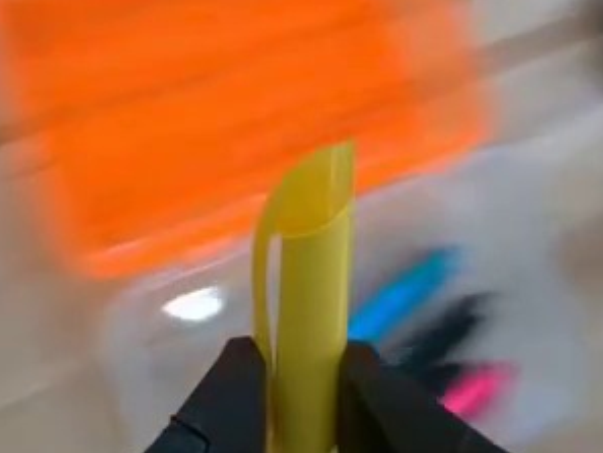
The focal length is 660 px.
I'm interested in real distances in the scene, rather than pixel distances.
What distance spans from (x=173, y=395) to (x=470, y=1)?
0.894 ft

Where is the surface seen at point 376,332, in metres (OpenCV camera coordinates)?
(0.033, 0.047, 0.293)

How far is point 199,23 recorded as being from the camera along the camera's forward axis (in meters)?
0.284

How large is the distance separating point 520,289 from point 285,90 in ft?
0.567

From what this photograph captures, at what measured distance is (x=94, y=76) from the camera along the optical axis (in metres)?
0.255

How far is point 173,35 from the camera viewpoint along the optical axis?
0.905 feet

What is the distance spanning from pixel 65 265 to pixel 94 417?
58 mm

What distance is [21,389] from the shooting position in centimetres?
22.6

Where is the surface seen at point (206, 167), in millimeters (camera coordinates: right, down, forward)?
(-40, -24, 275)

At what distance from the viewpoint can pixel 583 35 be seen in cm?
43.1

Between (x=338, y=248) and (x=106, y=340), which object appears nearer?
(x=338, y=248)

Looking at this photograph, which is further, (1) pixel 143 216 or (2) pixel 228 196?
(2) pixel 228 196

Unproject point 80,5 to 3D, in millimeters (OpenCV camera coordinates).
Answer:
(-87, -86, 256)

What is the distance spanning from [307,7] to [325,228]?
0.796 ft

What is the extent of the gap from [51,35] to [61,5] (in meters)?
0.013

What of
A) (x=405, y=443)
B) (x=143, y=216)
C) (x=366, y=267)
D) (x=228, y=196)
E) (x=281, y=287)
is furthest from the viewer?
(x=366, y=267)

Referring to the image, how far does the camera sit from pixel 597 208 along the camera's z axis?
1.359ft

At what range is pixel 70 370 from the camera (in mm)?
236

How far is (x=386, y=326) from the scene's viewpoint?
299 millimetres

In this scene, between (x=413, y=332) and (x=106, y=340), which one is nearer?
(x=106, y=340)

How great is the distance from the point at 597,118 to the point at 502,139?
8.8 centimetres

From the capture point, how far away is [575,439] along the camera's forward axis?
37.5 centimetres

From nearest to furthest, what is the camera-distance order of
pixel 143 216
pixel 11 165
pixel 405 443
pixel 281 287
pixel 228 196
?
1. pixel 405 443
2. pixel 281 287
3. pixel 11 165
4. pixel 143 216
5. pixel 228 196
